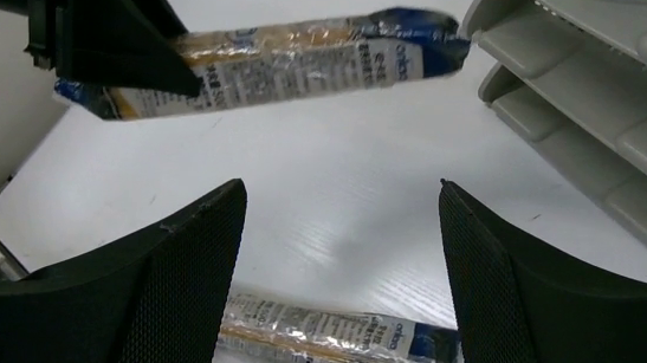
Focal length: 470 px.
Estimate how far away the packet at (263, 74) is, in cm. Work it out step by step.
True span ≈ 5.3 cm
Endpoints: (258, 27), (267, 102)
Span in the image = √((267 − 258)² + (102 − 27)²) = 76 px
Depth = focal length × true span / span in the image = 470 × 5.3 / 76 = 32.8 cm
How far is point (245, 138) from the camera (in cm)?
61.4
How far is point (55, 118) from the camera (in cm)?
83.3
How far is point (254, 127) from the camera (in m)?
0.62
